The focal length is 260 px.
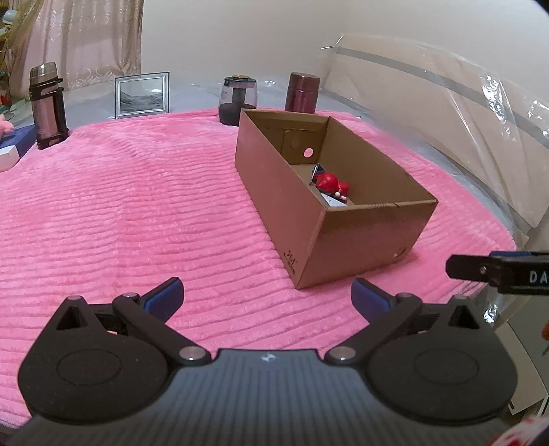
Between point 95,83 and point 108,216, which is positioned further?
point 95,83

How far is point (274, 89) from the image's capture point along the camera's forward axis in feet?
4.232

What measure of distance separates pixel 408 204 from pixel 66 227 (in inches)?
21.03

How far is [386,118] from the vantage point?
118.0 cm

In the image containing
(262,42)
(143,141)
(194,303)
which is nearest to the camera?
(194,303)

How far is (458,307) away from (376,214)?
211 mm

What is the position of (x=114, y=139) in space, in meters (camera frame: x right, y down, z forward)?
(-0.427, -0.215, 0.596)

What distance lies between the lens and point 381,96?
1.191 metres

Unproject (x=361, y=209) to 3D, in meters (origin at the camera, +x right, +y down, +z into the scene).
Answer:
(0.097, -0.008, 0.257)

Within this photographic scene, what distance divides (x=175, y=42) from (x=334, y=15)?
105.0 centimetres

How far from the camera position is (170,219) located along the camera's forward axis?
1.311ft

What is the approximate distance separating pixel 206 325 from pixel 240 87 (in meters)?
0.689

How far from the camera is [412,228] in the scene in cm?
32.8

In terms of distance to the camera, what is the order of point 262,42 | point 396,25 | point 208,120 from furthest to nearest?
point 262,42 → point 396,25 → point 208,120

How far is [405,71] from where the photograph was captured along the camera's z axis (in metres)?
1.023

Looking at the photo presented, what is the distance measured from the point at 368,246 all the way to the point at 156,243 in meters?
0.297

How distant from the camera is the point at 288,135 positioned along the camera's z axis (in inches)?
21.09

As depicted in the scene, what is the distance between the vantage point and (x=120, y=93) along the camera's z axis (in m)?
0.757

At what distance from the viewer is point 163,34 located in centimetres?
106.0

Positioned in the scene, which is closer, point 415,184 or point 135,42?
point 415,184

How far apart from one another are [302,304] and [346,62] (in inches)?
63.73

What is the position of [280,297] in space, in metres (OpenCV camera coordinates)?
(0.015, 0.098, 0.304)

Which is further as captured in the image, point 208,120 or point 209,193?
point 208,120
